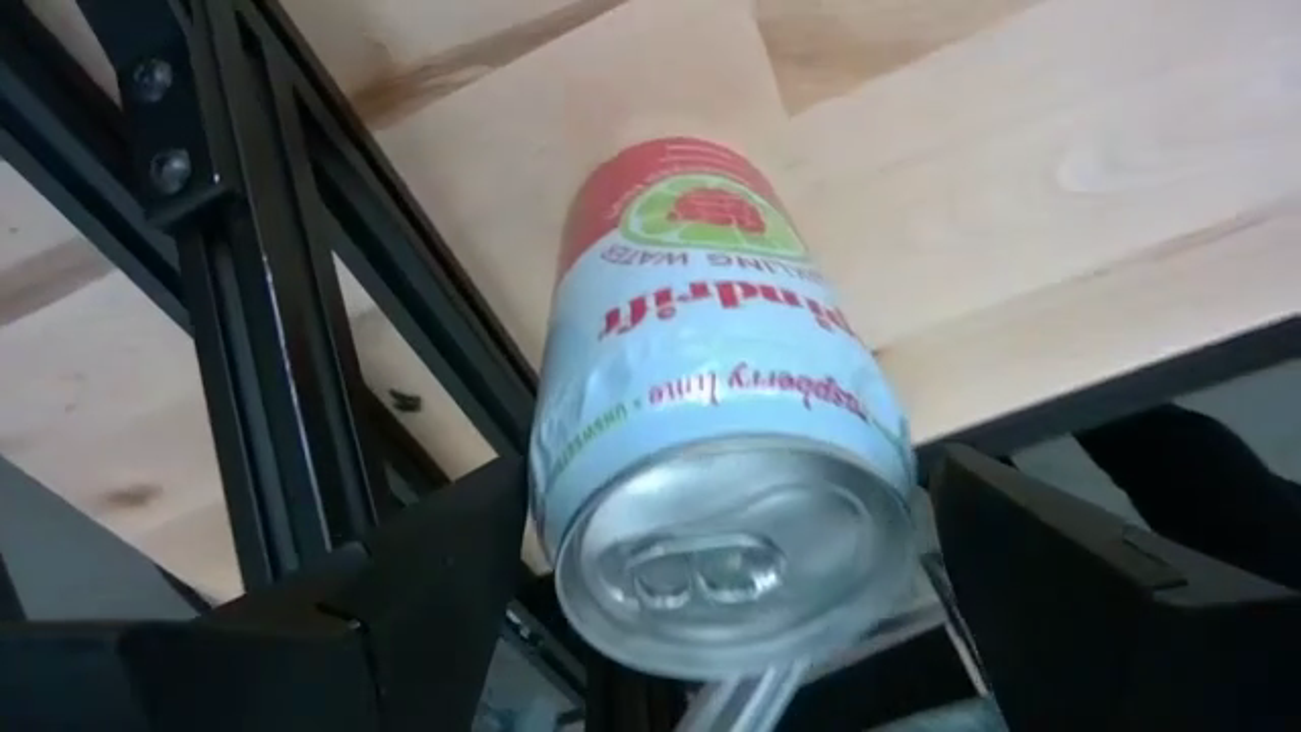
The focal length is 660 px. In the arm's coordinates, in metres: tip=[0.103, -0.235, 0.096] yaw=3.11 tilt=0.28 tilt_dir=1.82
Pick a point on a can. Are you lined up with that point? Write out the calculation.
Can: at (700, 440)
Spot straight below the gripper: (715, 486)
Gap right in the image ≈ -0.005 m
Gap up in the image ≈ 0.019 m
Image right, in the arm's axes = (cos(yaw), sin(yaw)) = (cos(3.11), sin(3.11)) = (-1.000, 0.032)
Image up, in the arm's axes = (-sin(yaw), cos(yaw)) = (-0.032, -1.000)
Move = gap right × image right + gap up × image up = -0.005 × (-1.000, 0.032) + 0.019 × (-0.032, -1.000) = (0.004, -0.019) m
New position = tip + move = (0.103, -0.235) + (0.004, -0.019) = (0.107, -0.254) m
Length of the move = √(0.004² + (-0.019)²) = 0.019 m
Lined up (within 0.02 m)? 0.019 < 0.02, so yes
